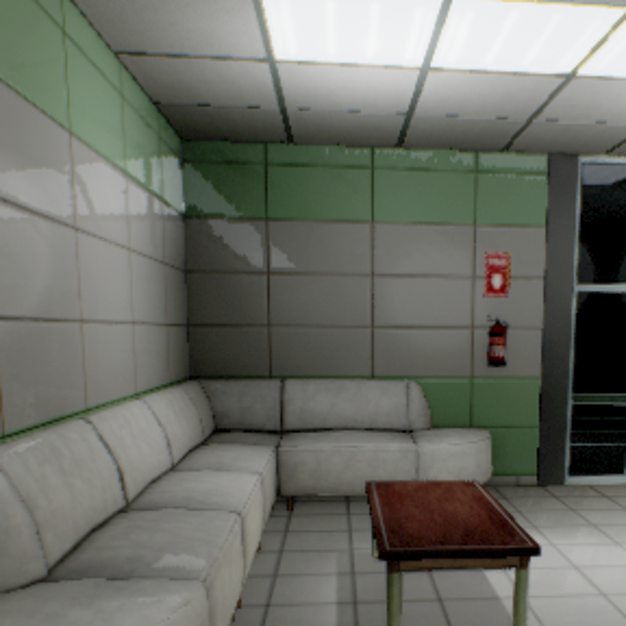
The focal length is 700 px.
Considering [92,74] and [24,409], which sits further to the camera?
[92,74]

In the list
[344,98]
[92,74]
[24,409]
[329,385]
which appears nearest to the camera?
[24,409]

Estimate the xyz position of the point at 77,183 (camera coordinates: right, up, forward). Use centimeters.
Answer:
(-125, 66, 422)

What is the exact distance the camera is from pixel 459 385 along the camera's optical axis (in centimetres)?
686

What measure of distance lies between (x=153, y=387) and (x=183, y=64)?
2.27m

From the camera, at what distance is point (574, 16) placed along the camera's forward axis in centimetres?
401

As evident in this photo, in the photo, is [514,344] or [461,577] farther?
[514,344]

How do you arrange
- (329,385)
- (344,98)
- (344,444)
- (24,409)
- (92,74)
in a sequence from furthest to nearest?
(329,385)
(344,444)
(344,98)
(92,74)
(24,409)

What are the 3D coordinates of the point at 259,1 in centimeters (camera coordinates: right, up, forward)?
(-24, 161, 415)

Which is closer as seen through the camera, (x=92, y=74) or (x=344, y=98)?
(x=92, y=74)

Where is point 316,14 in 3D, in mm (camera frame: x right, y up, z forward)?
(60, 1596, 4222)

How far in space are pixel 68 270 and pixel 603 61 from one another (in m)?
3.49

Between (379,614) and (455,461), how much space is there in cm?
255

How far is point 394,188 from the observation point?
6942mm

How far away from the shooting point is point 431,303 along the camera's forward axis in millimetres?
6892

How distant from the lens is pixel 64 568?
281 cm

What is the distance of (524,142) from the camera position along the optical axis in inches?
257

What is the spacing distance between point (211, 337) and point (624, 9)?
446cm

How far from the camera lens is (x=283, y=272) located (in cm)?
696

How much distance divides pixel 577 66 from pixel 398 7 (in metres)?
1.43

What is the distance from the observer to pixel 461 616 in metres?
3.56

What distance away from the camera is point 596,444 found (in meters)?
6.80

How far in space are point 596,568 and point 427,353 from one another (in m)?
3.03
